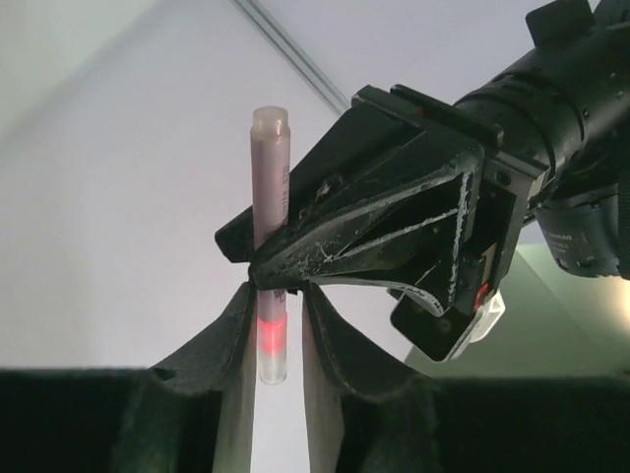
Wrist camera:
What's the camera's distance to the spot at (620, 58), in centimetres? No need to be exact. Roughly 20 cm from the viewpoint.
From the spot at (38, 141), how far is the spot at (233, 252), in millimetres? I get 769 mm.
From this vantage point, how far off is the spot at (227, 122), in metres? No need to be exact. The camera is 0.89 m from the spot at (227, 122).
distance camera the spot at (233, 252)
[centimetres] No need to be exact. 14 cm or so.
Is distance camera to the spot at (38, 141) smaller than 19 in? nope
